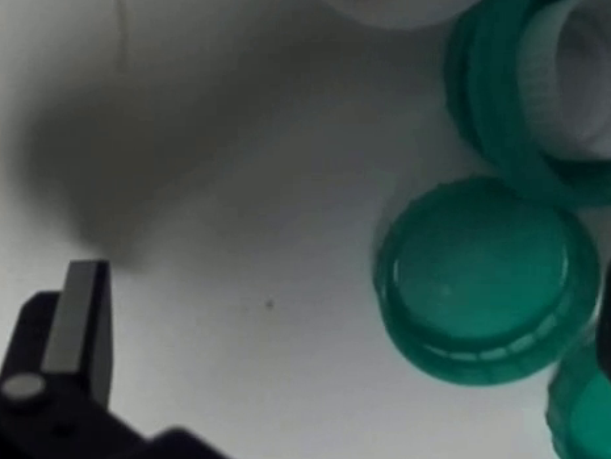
Input: How far into the scene is the spot at pixel 497,280, counting from the camera? [centimetres] Number only.
Output: 17.9
Input: What depth does the camera see the spot at pixel 221,297 at? [centimetres] Number only.
Output: 17.7
Input: Range to the spot at pixel 62,78? [centimetres] Number only.
Output: 15.9
Input: Please compute the straight-line distance between the spot at pixel 497,280 and the spot at pixel 292,83. [centimetres] Number only.
Output: 5.5
Input: how far between the spot at pixel 409,178 and the spot at pixel 221,297
[centimetres] Number only.
Output: 4.3
Input: How far does the camera sit from the spot at pixel 409,178? [centimetres] Number only.
Output: 17.4
Input: Tell me how far into the scene the spot at pixel 292,83 sits, measured from the camera. [centimetres] Number only.
Output: 16.5
